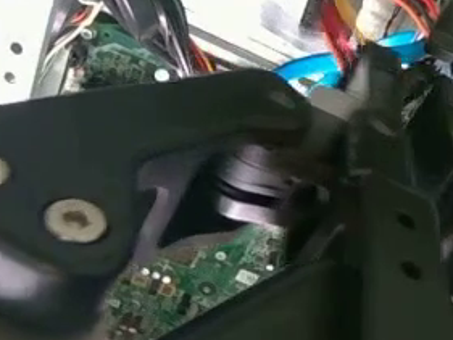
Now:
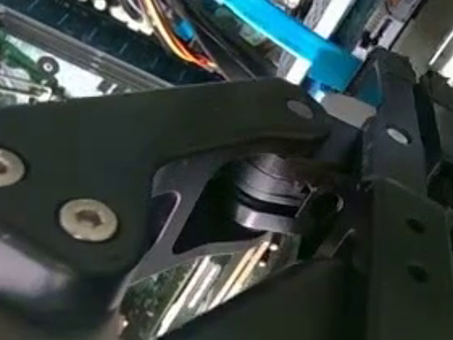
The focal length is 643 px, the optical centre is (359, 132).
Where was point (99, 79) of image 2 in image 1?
hidden
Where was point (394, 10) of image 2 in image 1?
out of view
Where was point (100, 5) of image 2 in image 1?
hidden
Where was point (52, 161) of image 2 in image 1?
on the gripper
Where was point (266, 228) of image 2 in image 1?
on the gripper
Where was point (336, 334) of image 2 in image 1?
on the gripper
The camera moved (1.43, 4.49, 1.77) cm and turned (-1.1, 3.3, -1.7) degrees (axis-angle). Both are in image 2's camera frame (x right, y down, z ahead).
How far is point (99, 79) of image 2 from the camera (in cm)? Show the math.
Match in image 1: hidden, so can't triangulate
Depth: about 35.3 cm
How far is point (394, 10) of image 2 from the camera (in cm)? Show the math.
Match in image 1: out of view, so can't triangulate
Depth: about 18.1 cm
